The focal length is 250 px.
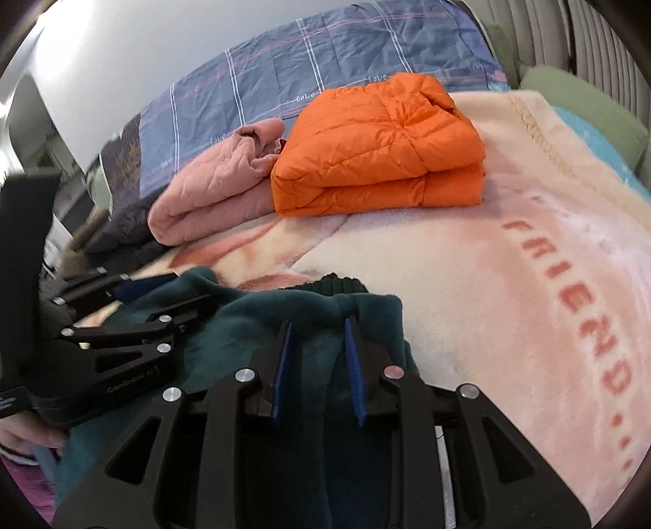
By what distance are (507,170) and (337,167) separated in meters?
0.286

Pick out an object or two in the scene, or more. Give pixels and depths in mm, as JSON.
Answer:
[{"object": "folded pink quilted garment", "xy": [212, 191], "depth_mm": 289}, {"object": "folded orange puffer jacket", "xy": [379, 151], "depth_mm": 198}]

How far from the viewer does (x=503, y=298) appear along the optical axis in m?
0.133

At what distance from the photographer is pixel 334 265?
207 millimetres

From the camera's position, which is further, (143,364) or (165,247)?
(165,247)

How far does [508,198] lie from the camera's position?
0.207 meters

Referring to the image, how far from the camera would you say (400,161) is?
0.193m

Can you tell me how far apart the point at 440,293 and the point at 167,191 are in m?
0.364

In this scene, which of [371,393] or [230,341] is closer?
[371,393]

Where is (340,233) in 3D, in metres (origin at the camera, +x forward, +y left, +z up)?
(0.232, -0.017, 0.029)

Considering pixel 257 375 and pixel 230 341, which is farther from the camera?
pixel 230 341

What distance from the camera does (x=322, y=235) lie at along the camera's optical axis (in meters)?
0.238

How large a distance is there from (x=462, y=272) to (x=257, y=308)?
0.455 ft

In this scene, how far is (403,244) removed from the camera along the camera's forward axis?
197mm

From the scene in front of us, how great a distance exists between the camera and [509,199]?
0.203 m

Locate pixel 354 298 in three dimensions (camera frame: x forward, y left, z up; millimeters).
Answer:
(130, -17, -17)

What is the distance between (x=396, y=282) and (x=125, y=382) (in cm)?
17.6

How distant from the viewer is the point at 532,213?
0.568 ft
